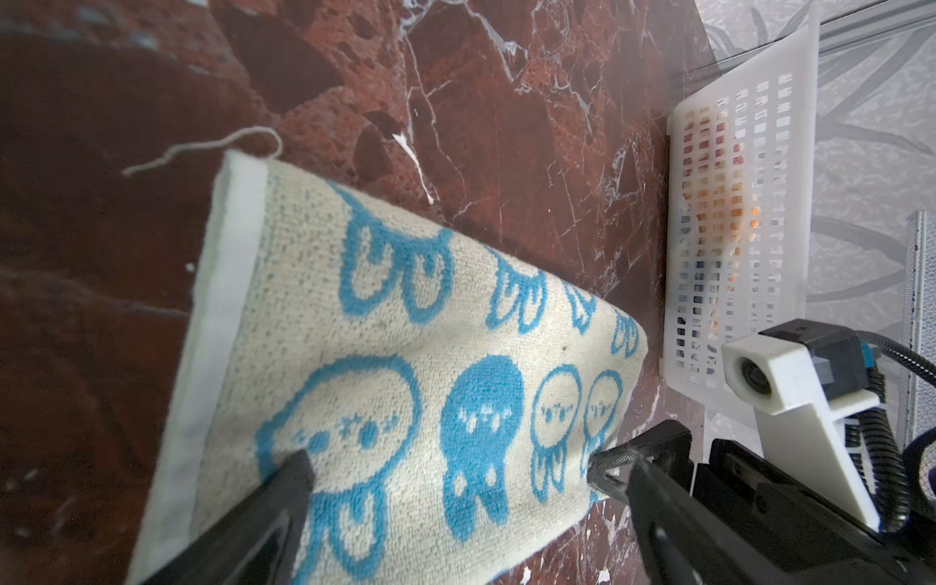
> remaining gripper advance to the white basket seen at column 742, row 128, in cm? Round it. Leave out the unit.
25
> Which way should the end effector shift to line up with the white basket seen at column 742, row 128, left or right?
right
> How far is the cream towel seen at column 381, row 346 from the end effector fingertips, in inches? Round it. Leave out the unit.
2
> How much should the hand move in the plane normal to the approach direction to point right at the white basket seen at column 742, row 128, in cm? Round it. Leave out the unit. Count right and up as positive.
24, 8
